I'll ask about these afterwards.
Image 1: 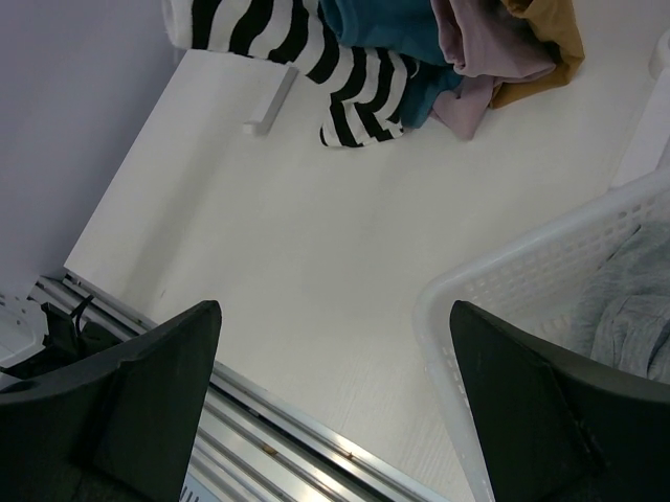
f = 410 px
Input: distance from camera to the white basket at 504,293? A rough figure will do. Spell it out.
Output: Thirty-five centimetres
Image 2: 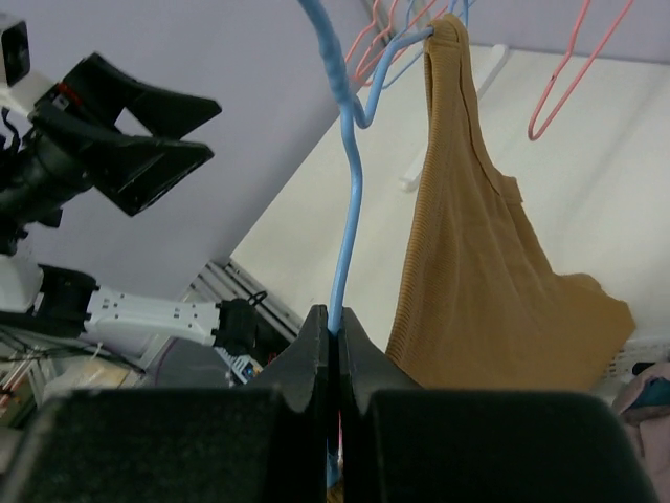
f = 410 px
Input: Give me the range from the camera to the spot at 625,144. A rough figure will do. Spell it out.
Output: Sixty-four centimetres
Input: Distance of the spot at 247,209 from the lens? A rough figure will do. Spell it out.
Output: One hundred two centimetres
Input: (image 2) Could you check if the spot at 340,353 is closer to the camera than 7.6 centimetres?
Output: No
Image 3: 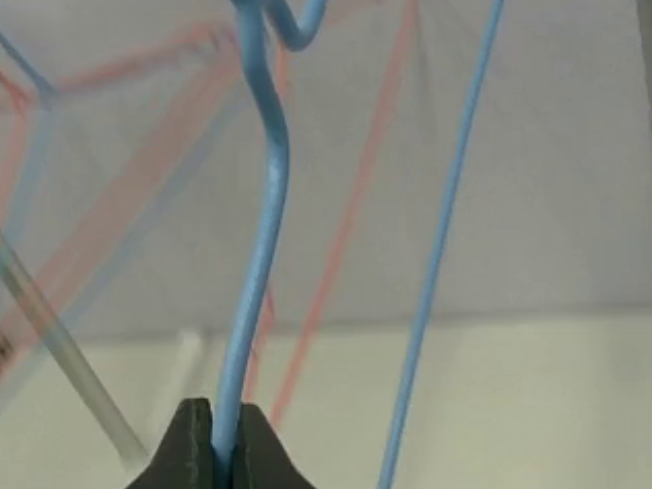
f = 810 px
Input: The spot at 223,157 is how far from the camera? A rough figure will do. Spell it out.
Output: Seventy-nine centimetres
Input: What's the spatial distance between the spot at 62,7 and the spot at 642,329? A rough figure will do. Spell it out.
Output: Fifty-nine centimetres
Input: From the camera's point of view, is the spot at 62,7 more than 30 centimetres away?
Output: Yes
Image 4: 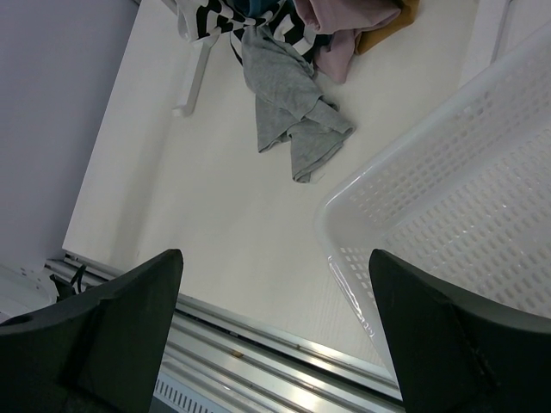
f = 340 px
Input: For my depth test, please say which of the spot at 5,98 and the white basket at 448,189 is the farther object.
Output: The spot at 5,98
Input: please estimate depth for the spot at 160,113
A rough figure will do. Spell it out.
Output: Seventy-two centimetres
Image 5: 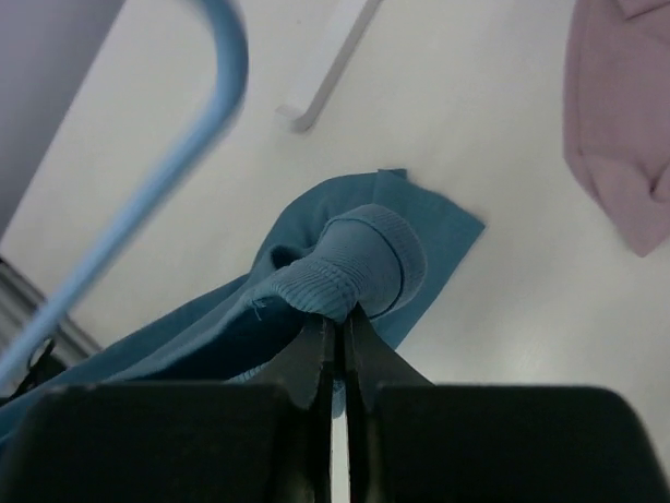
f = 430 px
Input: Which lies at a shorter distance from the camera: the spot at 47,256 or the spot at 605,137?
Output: The spot at 605,137
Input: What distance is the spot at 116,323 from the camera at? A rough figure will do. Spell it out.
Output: Forty-nine centimetres
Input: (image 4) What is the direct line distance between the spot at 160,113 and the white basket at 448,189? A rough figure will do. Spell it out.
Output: Fifty-nine centimetres
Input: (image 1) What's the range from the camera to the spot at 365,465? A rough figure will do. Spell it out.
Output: Forty-one centimetres
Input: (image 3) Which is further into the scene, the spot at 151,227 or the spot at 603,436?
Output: The spot at 151,227
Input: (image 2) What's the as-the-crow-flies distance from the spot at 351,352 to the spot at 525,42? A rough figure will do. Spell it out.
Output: Ninety-two centimetres
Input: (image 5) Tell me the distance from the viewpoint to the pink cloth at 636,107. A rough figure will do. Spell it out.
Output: Thirty-three centimetres
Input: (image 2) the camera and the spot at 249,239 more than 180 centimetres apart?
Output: No
